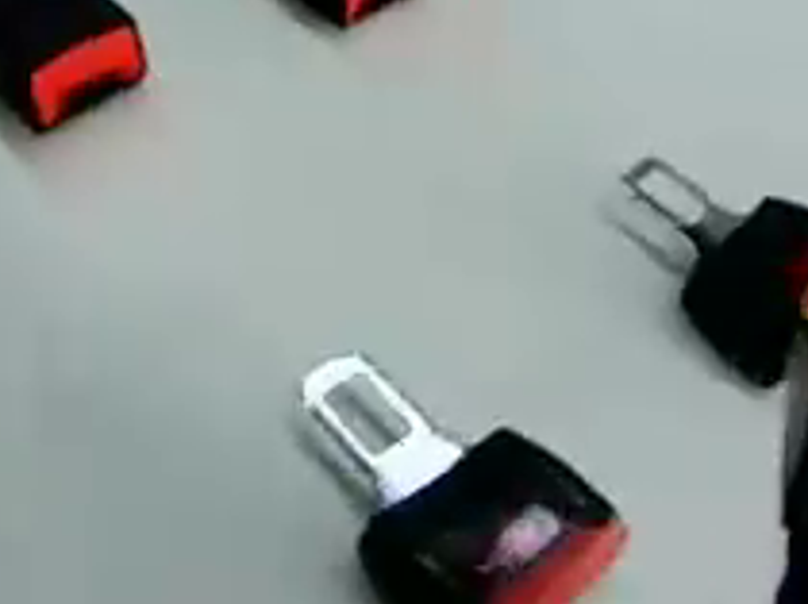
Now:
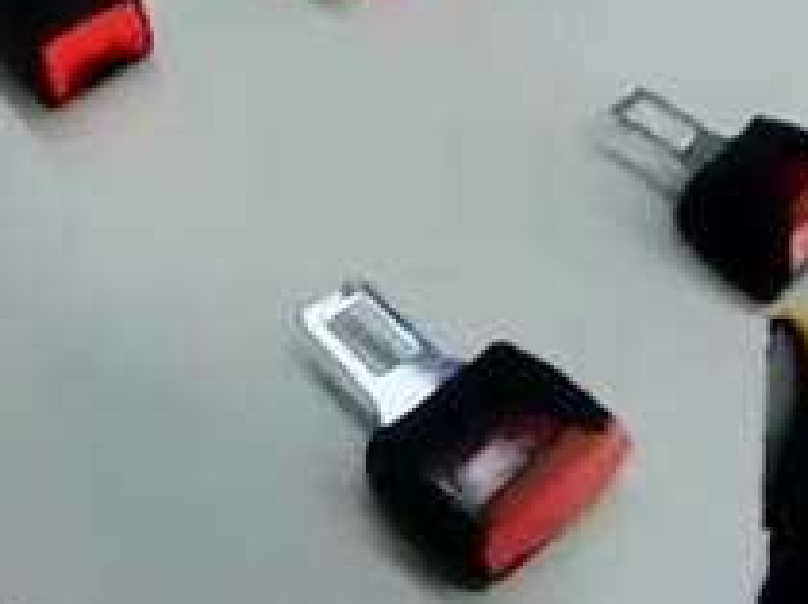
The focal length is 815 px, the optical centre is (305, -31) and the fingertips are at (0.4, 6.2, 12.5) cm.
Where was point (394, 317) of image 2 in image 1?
[394, 392]
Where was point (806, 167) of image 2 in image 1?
out of view
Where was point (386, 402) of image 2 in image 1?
[385, 482]
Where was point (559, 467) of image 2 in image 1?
[558, 560]
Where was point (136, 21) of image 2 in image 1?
[130, 47]
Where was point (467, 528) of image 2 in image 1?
out of view
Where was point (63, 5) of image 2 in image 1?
[54, 23]
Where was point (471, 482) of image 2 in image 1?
[472, 571]
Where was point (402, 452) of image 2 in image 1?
[398, 535]
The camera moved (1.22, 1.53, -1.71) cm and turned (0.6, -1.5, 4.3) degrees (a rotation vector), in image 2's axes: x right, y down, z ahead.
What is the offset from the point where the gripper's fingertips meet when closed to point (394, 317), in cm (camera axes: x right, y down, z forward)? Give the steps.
Same point in image 1: (394, 392)
Lens distortion: too large to triangulate
Depth: about 20.8 cm
Right of the camera: about 2.4 cm
Down from the camera: about 9.5 cm
Offset = (right, down, depth) - fingertips = (2.4, 9.5, 20.8) - (0.4, 6.2, 12.5) = (2.0, 3.3, 8.3) cm
If I closed now, would that point be between the fingertips? no
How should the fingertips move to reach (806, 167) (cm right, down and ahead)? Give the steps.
Same point in image 1: out of view, so can't triangulate
Depth: about 21.1 cm
Right of the camera: about 15.4 cm
Down from the camera: about 6.1 cm
Offset = (right, down, depth) - fingertips = (15.4, 6.1, 21.1) - (0.4, 6.2, 12.5) = (15.0, -0.1, 8.6) cm
If I closed now, would that point be between the fingertips? no
